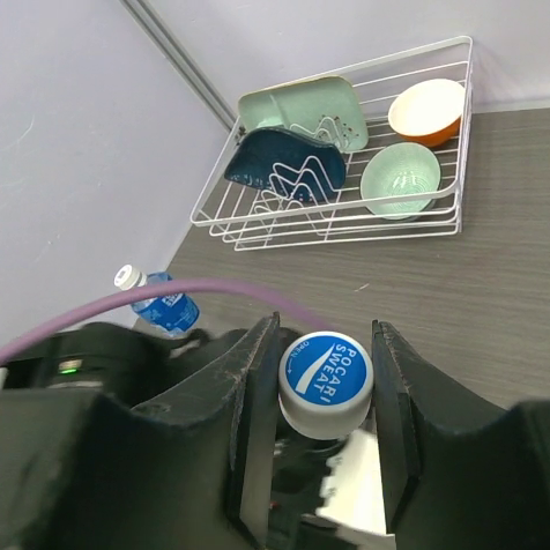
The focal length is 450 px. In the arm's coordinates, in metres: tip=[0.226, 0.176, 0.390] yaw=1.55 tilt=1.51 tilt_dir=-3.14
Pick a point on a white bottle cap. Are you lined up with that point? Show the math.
White bottle cap: at (326, 370)
Spot straight below the gripper: (512, 506)
Offset right in the image ≈ 0.005 m, after correcting for the viewing angle (in raw pixels, the point is left of the landing spot)
Offset up in the image ≈ -0.019 m, after correcting for the viewing angle (in raw pixels, the point is above the landing spot)
Image right, in the arm's axes = (cos(yaw), sin(yaw)) = (cos(1.55), sin(1.55)) = (0.021, 1.000)
Image up, in the arm's axes = (-sin(yaw), cos(yaw)) = (-1.000, 0.021)
Move = offset right × image right + offset up × image up = 0.005 × (0.021, 1.000) + (-0.019) × (-1.000, 0.021) = (0.019, 0.005) m
Goal = tip + move = (0.226, 0.176) + (0.019, 0.005) = (0.245, 0.181) m
Distance to move = √(0.019² + 0.005²) = 0.01965 m
Lined up (within 0.02 m)? 0.01965 < 0.02, so yes
